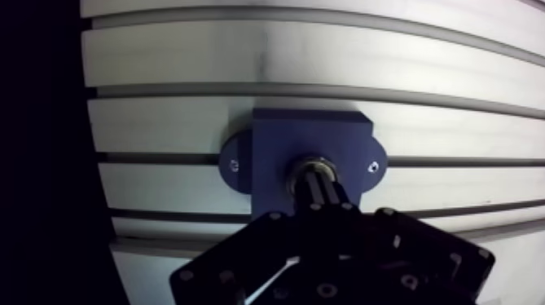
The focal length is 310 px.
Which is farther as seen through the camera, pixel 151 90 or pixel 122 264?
pixel 122 264

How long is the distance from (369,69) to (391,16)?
40 millimetres

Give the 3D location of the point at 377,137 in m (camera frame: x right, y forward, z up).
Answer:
(0.076, 0.217, 0.011)

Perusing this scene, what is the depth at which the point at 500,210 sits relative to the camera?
25.7cm

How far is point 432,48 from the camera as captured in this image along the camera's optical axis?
0.19m

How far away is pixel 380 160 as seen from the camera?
0.701 ft

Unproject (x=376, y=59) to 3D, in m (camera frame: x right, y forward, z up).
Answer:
(0.070, 0.195, 0.062)

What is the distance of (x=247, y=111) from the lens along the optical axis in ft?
0.68

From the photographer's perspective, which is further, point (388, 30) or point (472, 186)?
point (472, 186)

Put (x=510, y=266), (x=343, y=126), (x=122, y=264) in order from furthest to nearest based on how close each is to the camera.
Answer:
(x=510, y=266), (x=122, y=264), (x=343, y=126)

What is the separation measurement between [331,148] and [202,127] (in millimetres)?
86

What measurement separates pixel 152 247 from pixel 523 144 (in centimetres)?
34.9

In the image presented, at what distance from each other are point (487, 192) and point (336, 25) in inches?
8.28

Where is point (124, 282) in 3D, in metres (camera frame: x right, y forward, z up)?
(-0.134, 0.244, -0.119)

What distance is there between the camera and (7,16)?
10.9cm

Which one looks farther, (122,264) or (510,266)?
(510,266)

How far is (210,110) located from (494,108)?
0.23m

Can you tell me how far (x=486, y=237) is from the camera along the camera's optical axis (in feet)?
0.84

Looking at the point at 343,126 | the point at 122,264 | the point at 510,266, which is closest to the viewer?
the point at 343,126

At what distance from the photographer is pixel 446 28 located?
18.7 cm

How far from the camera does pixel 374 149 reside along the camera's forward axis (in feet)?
0.69

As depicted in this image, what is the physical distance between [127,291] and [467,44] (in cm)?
36.0

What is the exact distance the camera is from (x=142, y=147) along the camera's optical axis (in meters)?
0.21
